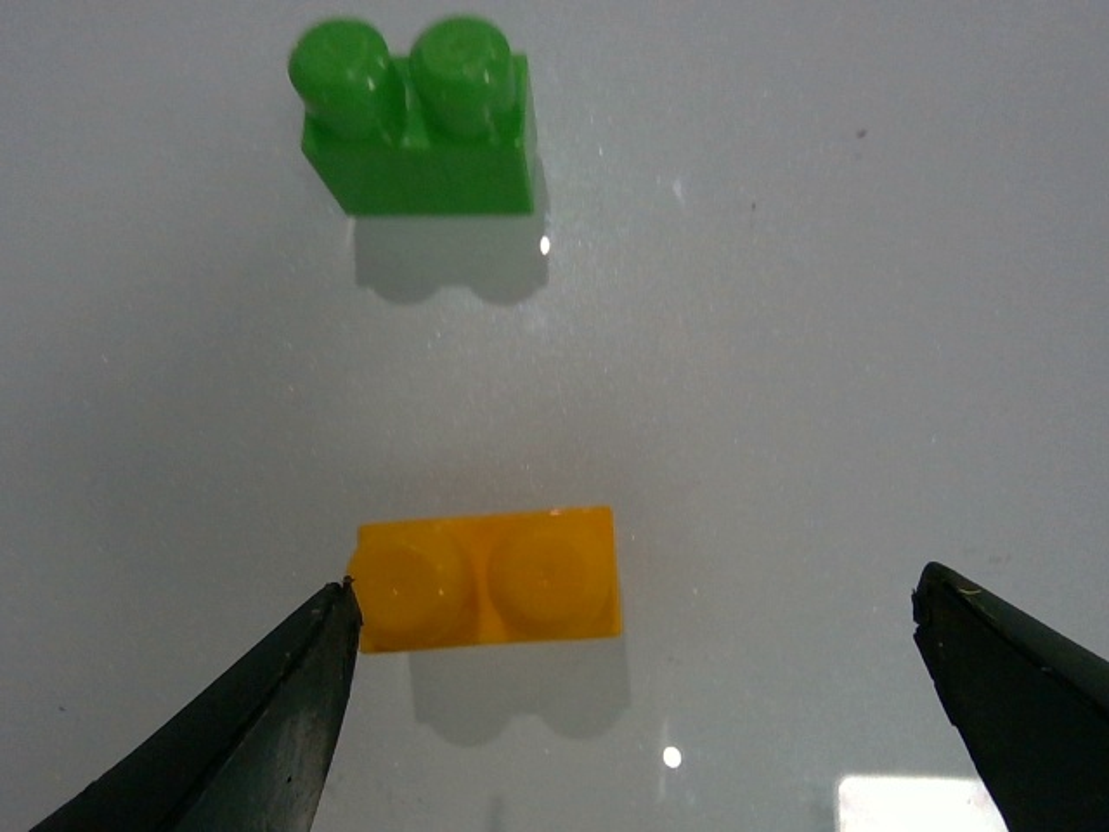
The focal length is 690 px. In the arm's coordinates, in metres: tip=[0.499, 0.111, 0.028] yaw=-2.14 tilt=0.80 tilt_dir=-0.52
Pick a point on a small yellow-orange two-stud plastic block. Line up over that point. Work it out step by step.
Small yellow-orange two-stud plastic block: at (489, 581)
Spot straight below the gripper: (602, 588)
Offset right in the picture ≈ -0.025 m
Offset up in the picture ≈ 0.002 m
Picture right, in the arm's axes = (cos(yaw), sin(yaw)) = (cos(-2.14), sin(-2.14)) = (-0.539, -0.842)
Picture up, in the arm's axes = (-sin(yaw), cos(yaw)) = (0.842, -0.539)
Move = offset right * picture right + offset up * picture up = -0.025 * (-0.539, -0.842) + 0.002 * (0.842, -0.539) = (0.015, 0.020) m
Target = tip + move = (0.499, 0.111) + (0.015, 0.020) = (0.514, 0.131) m
Length of the move = sqrt(0.015^2 + 0.020^2) = 0.025 m
Lined up before moving (within 0.02 m)? 0.025 >= 0.02, so no
